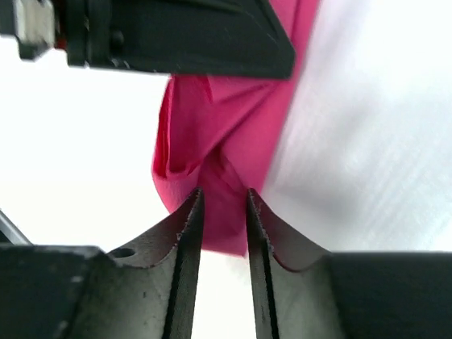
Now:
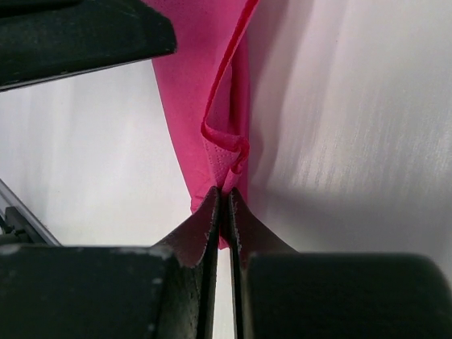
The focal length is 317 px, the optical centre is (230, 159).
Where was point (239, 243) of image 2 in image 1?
on the gripper
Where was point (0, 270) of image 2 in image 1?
on the gripper
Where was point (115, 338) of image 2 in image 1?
on the gripper
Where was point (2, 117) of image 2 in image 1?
out of view
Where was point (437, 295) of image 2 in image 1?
on the gripper
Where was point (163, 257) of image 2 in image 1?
on the gripper
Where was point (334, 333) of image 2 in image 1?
on the gripper
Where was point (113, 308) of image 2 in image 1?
on the gripper
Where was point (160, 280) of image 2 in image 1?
on the gripper
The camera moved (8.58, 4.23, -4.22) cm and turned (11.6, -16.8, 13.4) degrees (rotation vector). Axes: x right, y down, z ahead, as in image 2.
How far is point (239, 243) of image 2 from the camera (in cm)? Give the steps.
In image 1: it moves with the camera, so can't triangulate
Estimated depth ~ 8.3 cm
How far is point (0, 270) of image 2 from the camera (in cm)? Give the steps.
In image 1: it moves with the camera, so can't triangulate
Estimated depth ~ 3.2 cm
